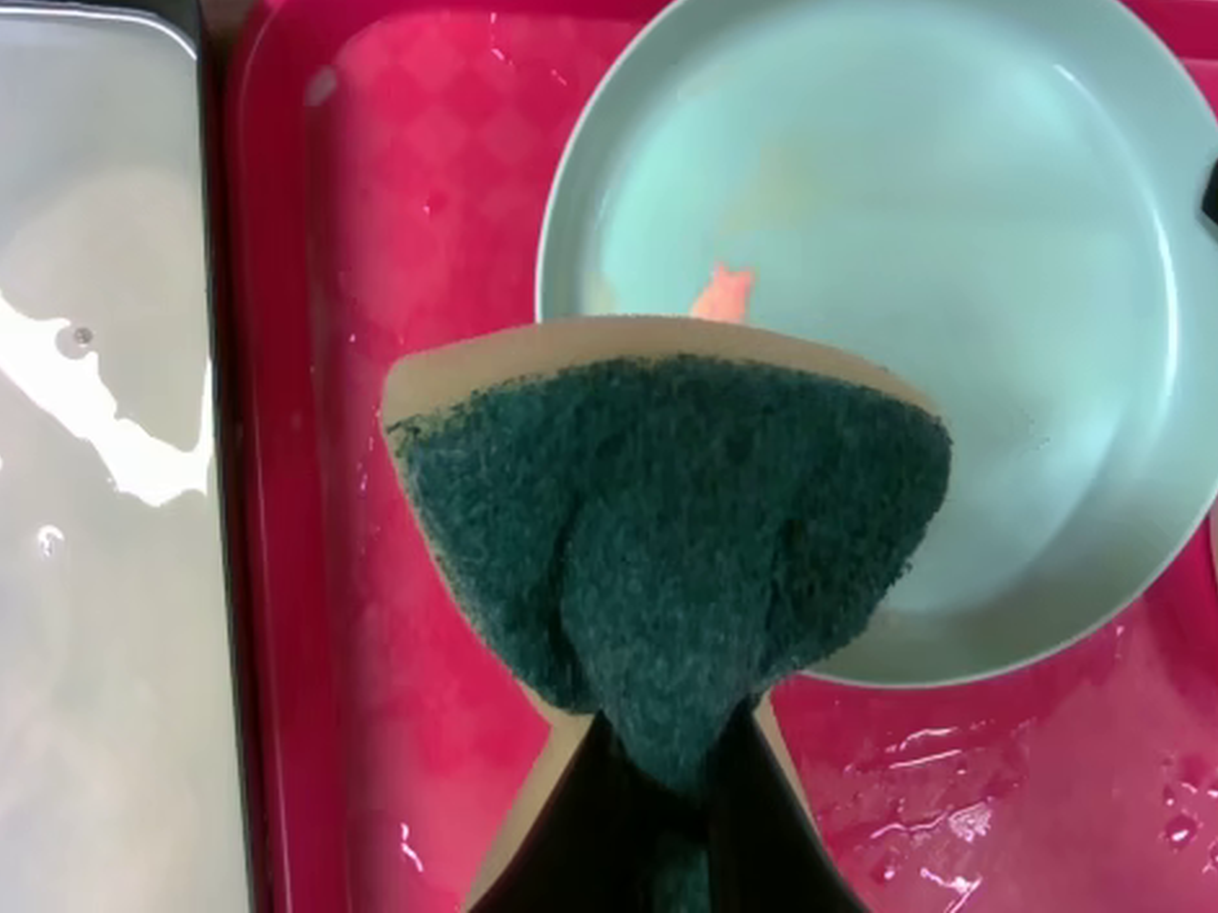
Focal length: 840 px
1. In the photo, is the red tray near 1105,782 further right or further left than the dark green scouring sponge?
right
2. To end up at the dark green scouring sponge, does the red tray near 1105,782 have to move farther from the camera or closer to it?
closer
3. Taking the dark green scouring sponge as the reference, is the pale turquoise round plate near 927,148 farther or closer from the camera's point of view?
farther
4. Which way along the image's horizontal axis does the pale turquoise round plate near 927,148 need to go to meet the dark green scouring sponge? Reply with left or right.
left
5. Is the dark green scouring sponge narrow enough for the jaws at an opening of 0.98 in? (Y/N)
N
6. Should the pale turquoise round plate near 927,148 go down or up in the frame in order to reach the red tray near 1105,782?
down
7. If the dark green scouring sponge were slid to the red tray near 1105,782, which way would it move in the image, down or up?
down
